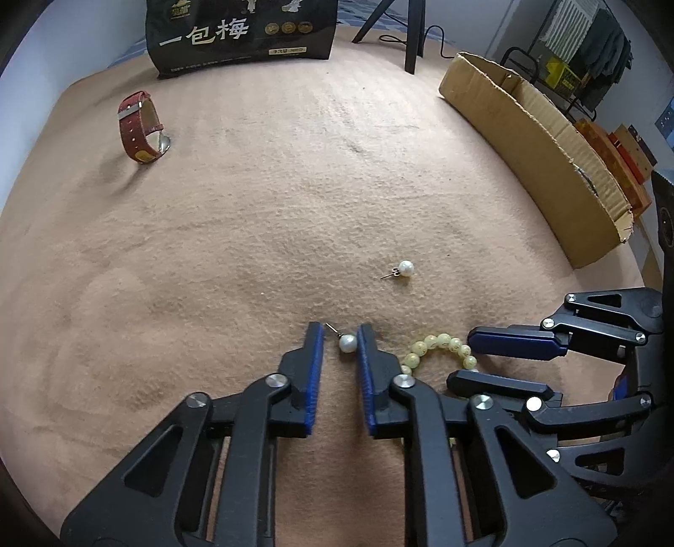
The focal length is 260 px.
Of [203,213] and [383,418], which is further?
[203,213]

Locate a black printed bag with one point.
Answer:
(239, 33)

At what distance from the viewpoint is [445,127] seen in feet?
0.704

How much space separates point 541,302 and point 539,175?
0.117 metres

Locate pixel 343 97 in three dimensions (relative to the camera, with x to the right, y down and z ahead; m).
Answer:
(0.005, -0.159, 0.209)

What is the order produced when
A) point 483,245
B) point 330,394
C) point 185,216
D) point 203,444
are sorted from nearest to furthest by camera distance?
point 203,444
point 330,394
point 185,216
point 483,245

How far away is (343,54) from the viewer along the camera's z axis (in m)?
0.272

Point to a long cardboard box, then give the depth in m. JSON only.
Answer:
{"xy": [543, 147], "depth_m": 0.154}

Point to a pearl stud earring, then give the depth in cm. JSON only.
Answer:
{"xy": [347, 342], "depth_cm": 11.8}

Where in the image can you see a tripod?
(410, 38)

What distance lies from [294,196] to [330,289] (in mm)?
61

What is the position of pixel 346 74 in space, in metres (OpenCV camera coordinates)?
(0.009, -0.217, 0.237)

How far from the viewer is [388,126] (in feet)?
0.646

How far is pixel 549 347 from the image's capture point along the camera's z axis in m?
0.096

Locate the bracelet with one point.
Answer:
(442, 342)

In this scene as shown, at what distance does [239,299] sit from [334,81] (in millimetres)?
239

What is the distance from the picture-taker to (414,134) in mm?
198

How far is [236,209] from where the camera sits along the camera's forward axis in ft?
0.463

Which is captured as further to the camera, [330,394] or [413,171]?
[413,171]

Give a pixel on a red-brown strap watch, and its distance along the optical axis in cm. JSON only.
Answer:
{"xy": [140, 128], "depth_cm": 11.5}

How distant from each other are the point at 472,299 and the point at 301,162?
0.456ft

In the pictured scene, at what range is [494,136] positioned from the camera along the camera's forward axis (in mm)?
204

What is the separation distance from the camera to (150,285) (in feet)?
0.375
